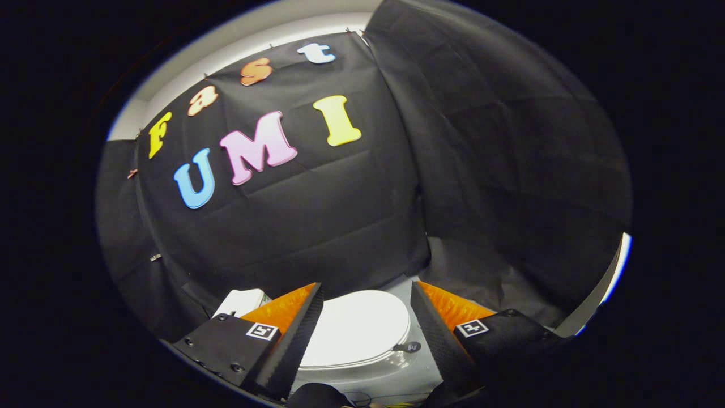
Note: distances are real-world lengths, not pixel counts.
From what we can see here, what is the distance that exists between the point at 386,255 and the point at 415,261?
0.247 meters

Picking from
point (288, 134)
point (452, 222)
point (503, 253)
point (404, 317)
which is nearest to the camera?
point (404, 317)

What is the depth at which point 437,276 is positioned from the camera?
3.528 ft

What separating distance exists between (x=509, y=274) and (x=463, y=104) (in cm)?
86.5

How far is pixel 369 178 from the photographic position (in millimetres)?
909

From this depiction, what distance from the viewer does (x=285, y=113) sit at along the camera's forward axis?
0.758 metres

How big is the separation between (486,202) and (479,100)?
0.470 m

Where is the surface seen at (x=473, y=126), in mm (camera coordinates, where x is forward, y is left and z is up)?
(549, -400, 370)

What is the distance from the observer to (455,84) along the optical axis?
0.494 m

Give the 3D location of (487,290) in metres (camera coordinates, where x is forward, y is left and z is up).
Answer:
(0.747, -0.633, -0.478)

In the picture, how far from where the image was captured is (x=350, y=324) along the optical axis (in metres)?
0.504

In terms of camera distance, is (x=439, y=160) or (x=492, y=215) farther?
(x=439, y=160)

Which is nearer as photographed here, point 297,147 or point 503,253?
point 503,253

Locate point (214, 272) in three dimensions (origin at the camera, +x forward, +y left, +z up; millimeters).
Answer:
(793, 942, -429)

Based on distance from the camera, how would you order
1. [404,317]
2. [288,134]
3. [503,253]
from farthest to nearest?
[288,134] > [503,253] > [404,317]

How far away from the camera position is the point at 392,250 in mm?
1046

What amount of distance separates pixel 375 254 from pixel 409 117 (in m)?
0.876

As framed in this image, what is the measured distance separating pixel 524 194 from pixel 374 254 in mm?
814

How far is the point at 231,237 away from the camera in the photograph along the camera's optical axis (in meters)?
0.791

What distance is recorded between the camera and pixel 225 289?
829 millimetres

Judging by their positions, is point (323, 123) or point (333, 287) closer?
point (323, 123)

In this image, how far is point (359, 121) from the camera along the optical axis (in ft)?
2.806

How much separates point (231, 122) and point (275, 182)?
20.00 inches
